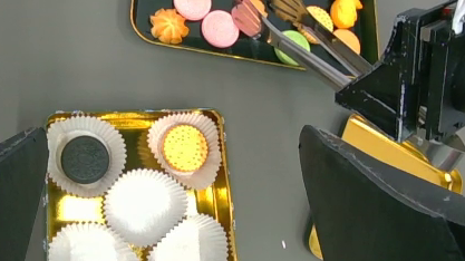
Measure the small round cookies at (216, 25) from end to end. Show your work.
True size ≈ 4.7 cm
Opposite edges: (209, 12), (228, 47)
Size in the image = √((228 - 209)² + (47 - 12)²) = 40 px
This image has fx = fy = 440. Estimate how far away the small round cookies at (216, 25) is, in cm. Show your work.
Depth = focal length × true size / size in the image = 440 × 4.7 / 40 = 51.7 cm
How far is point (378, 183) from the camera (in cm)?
9.3
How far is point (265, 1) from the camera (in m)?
0.516
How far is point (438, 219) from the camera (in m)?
0.072
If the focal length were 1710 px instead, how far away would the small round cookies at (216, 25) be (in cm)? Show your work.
Depth = focal length × true size / size in the image = 1710 × 4.7 / 40 = 200.9 cm
